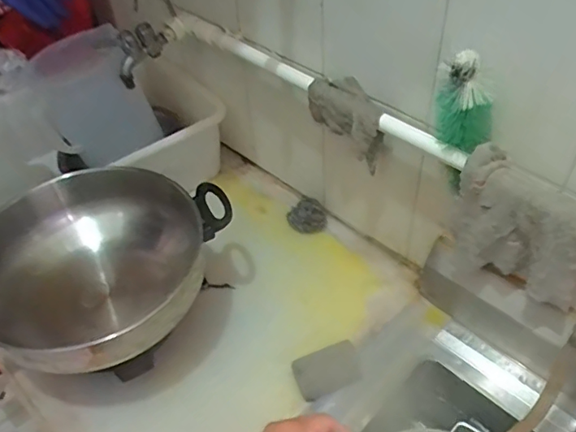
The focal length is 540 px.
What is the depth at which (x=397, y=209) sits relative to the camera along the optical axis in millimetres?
937

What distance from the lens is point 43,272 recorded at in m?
0.823

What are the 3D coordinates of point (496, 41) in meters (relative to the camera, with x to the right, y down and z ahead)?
(0.248, -0.208, 0.632)

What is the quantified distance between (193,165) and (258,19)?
0.337 m

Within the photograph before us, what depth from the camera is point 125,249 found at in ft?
2.973

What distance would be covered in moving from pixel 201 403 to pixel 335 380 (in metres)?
0.206

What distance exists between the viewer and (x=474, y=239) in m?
0.724

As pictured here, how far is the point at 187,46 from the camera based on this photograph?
3.459 ft

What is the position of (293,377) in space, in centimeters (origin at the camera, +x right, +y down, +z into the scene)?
(0.9, 24.7, 82.9)

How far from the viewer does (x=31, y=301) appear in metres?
0.804

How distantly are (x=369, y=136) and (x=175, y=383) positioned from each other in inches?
18.85

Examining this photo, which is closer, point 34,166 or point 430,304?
point 430,304

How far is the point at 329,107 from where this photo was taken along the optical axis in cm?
80.9

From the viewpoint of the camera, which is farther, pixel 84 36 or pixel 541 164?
pixel 84 36

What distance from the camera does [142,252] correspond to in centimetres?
86.2

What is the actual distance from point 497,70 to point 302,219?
489mm

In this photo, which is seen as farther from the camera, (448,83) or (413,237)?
(413,237)

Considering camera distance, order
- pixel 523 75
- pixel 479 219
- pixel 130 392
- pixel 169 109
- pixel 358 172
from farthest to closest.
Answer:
pixel 169 109 → pixel 358 172 → pixel 130 392 → pixel 479 219 → pixel 523 75

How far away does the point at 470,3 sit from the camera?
2.066 feet

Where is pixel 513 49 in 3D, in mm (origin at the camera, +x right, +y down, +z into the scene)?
(264, -195, 624)

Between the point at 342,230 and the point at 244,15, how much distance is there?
16.77 inches

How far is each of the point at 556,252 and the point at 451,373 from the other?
31.1cm

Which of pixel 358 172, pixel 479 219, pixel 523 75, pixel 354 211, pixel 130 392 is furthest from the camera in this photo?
pixel 354 211
